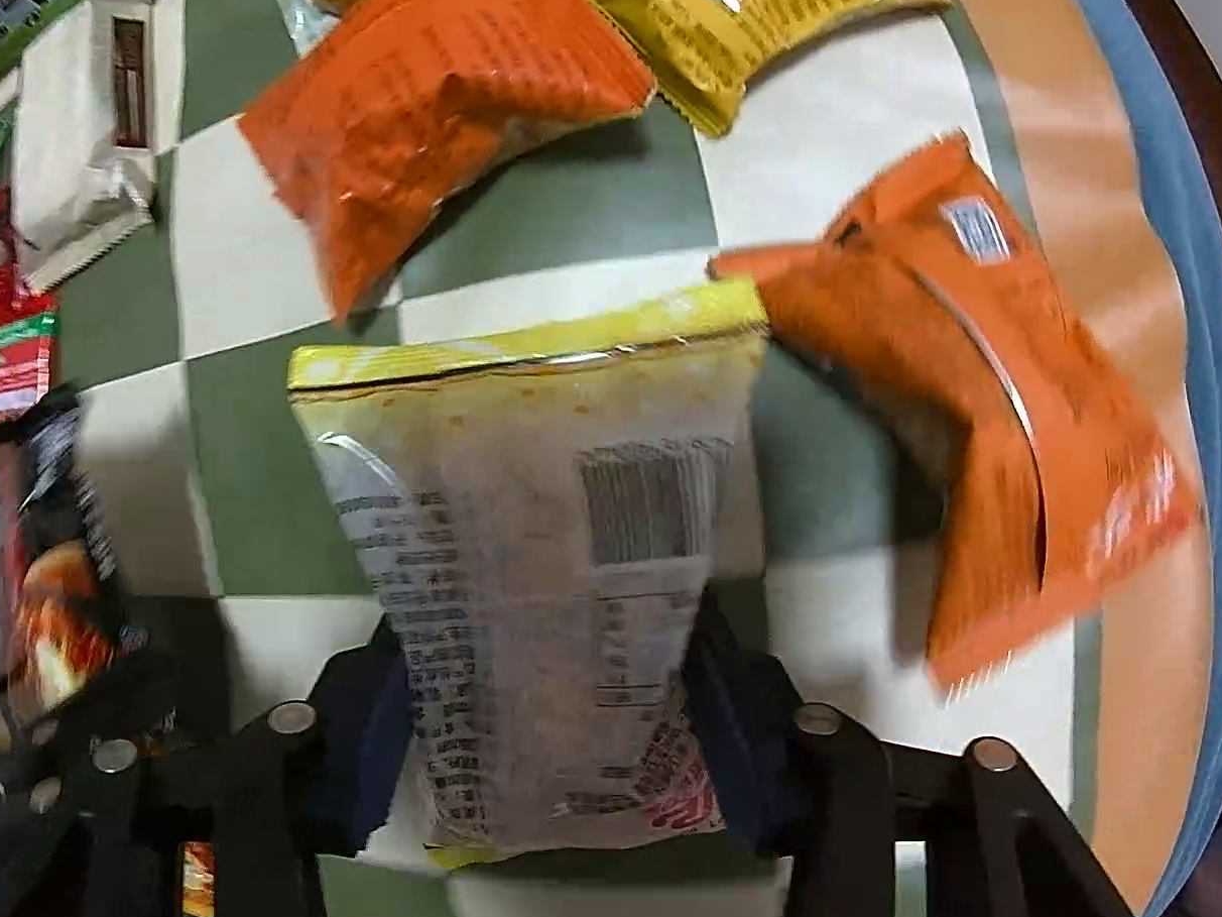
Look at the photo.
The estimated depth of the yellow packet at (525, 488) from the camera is 8.8cm.
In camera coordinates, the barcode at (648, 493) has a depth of 8.7cm.
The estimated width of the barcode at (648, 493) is 1.9cm.
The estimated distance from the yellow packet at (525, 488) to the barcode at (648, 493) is 1.7cm.
